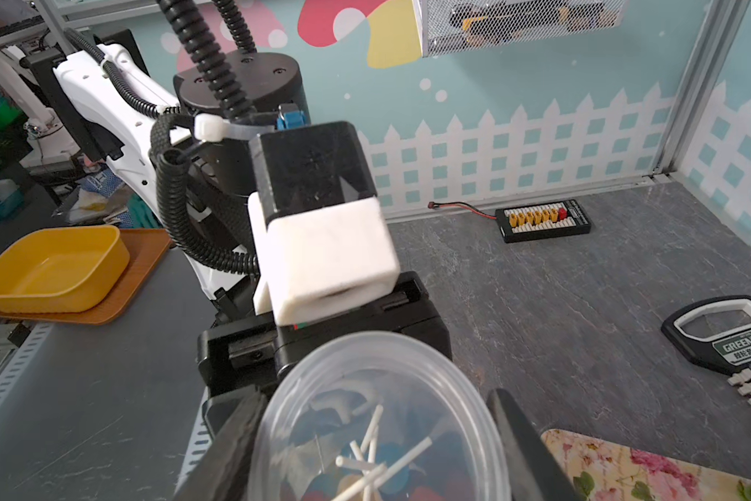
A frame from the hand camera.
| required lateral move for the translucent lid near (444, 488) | right |
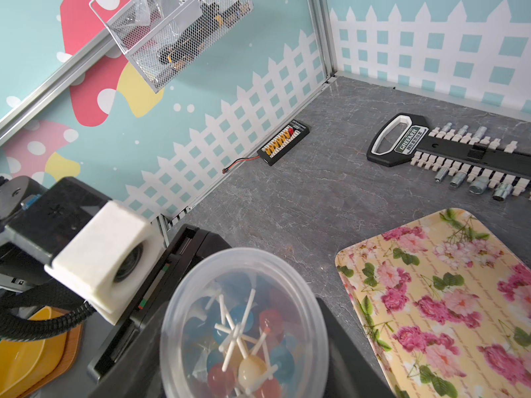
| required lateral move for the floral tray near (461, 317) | right |
